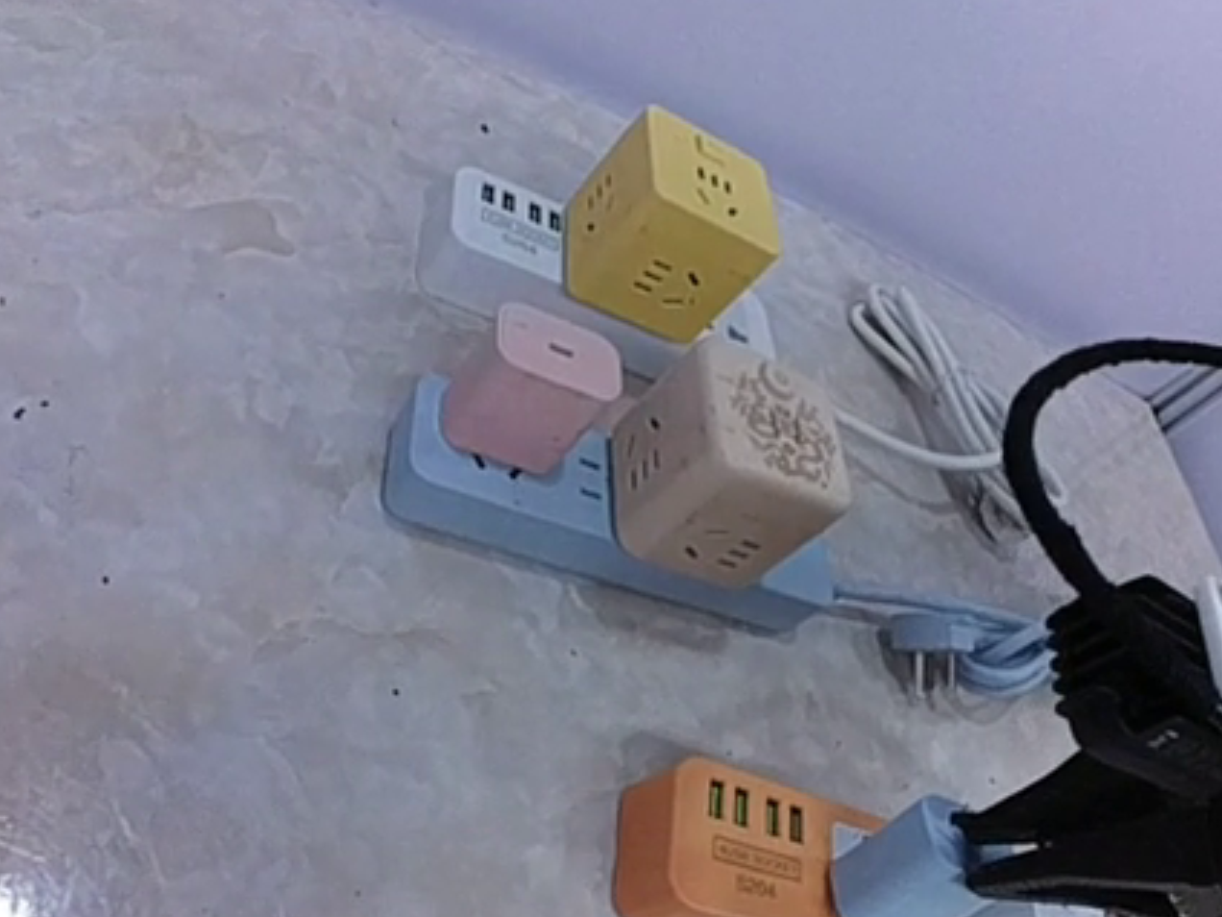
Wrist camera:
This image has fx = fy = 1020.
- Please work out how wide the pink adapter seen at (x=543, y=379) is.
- I'd put it at 4.1 cm.
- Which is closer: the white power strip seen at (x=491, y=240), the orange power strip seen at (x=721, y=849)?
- That's the orange power strip.
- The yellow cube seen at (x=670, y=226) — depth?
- It's about 35.5 cm away.
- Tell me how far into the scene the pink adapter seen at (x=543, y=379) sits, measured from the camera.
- Estimated at 29.0 cm.
